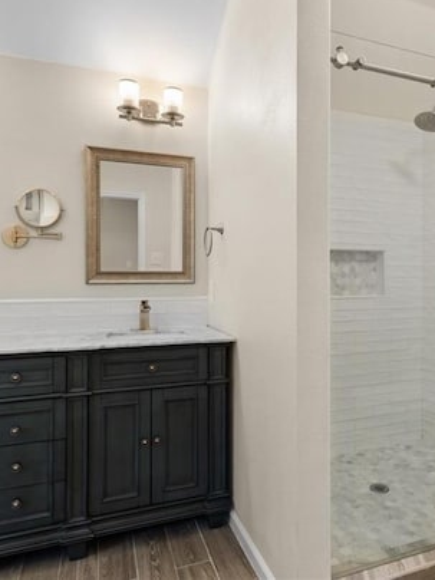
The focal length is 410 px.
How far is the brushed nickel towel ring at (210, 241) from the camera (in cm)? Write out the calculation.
Endpoints: (223, 226), (204, 254)
Actual span: about 20.9 cm
Span in the image = sqrt((223 - 204)^2 + (254 - 226)^2) = 34 px
Distance = focal length * actual span / span in the image = 410 * 20.9 / 34 = 252.0 cm
